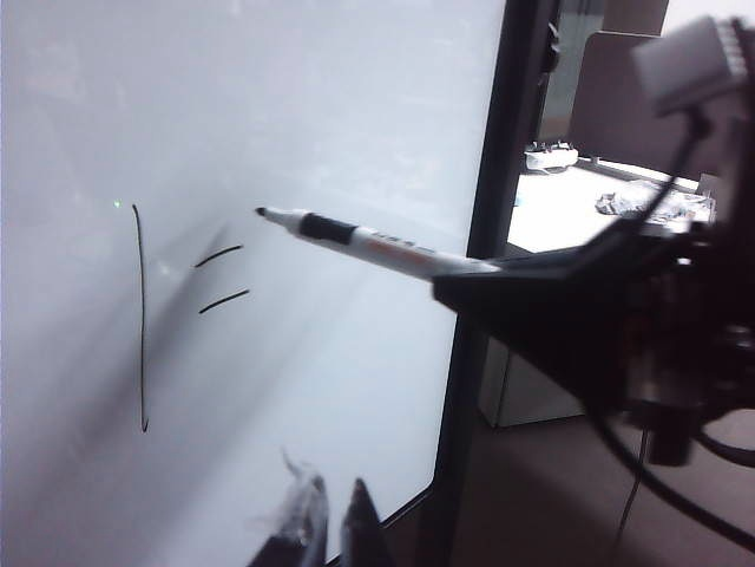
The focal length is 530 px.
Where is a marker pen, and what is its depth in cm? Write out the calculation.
Location: (378, 247)
Endpoints: (372, 262), (380, 233)
Apparent size = √((380 - 372)² + (262 - 233)²) = 30 px
Physical size ≈ 1.4 cm
Depth = focal length · physical size / apparent size = 530 · 1.4 / 30 = 24.7 cm
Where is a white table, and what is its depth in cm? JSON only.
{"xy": [590, 201], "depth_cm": 124.4}
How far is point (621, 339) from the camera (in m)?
0.180
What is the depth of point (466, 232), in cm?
44.8
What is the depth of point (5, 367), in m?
0.234
